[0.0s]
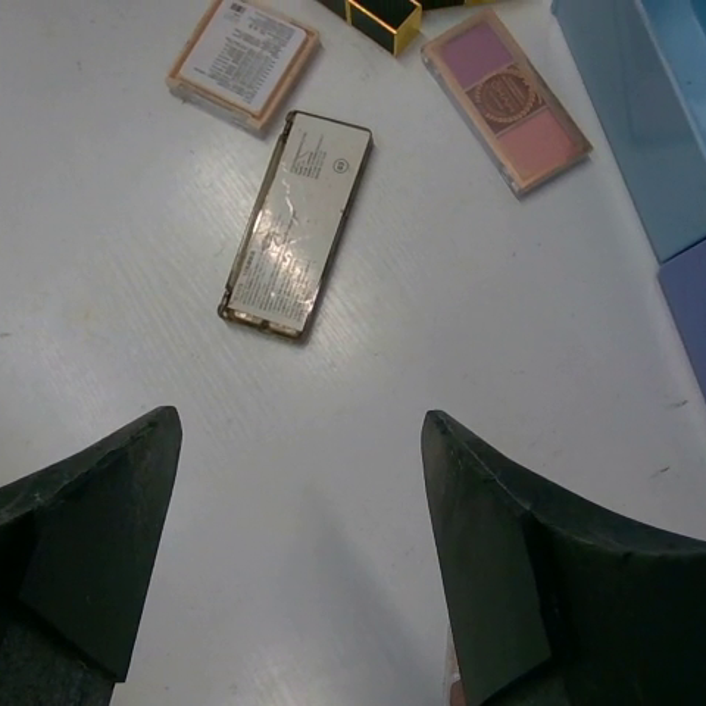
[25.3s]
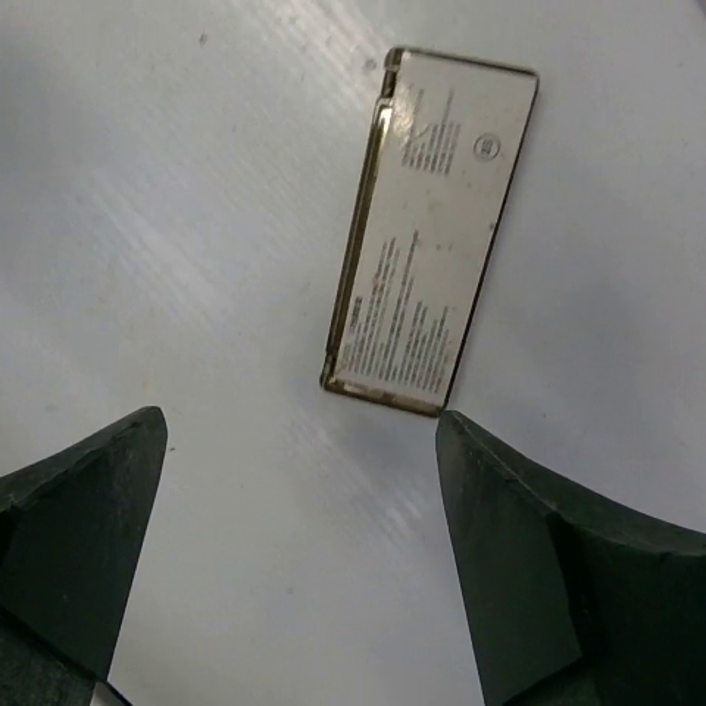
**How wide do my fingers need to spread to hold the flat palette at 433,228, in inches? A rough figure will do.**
2 inches

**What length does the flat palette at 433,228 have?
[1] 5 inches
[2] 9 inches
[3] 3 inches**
1

